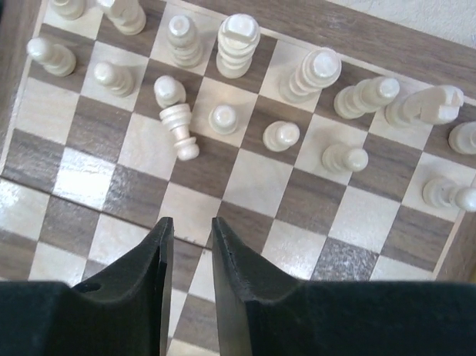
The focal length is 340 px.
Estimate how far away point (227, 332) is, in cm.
9.3
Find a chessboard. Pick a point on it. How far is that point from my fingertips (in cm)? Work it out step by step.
Where the fingertips would meet: pixel (192, 224), depth ≈ 15.0 cm
Chessboard: pixel (88, 180), depth ≈ 18.7 cm
Ahead = object depth - fingertip depth = 18.7 - 15.0 = 3.7 cm
Right of the fingertips ≈ -5.8 cm
Down from the fingertips ≈ -2.1 cm
Distance = √(ahead² + right² + down²) = √(3.7² + (-5.8)² + (-2.1)²) = 7.2 cm
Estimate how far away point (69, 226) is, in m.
0.191
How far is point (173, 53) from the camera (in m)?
0.156
